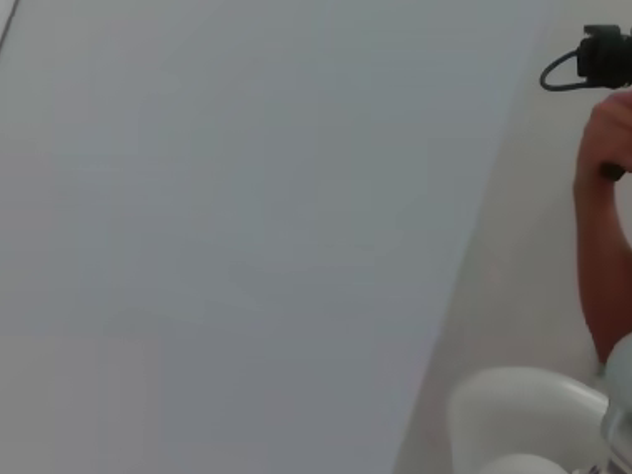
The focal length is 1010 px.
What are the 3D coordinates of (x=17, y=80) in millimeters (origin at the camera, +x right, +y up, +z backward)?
(-218, 115, -754)

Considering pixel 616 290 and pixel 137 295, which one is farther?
pixel 616 290

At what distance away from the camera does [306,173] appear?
747mm

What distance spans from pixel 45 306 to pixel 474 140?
336mm

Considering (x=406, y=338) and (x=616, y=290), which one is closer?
(x=406, y=338)

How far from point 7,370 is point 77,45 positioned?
24.0 cm

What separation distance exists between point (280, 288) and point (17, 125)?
0.740 feet

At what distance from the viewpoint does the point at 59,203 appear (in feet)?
2.453

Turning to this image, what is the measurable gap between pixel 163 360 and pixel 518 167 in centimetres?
95.7

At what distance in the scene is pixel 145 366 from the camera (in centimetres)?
74.0

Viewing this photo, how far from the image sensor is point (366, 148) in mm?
748

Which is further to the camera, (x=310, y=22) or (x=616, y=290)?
(x=616, y=290)

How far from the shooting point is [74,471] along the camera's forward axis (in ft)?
2.420

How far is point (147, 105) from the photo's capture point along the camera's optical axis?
29.57 inches

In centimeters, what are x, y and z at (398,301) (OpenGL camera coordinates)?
(6.0, -4.8, -74.3)

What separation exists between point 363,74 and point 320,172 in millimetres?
81

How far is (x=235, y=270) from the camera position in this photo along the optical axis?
29.27 inches

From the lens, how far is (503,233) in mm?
1573

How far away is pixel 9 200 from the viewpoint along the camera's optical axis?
748 mm

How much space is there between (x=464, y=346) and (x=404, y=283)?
0.844 metres

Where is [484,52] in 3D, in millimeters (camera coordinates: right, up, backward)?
(127, 139, -754)
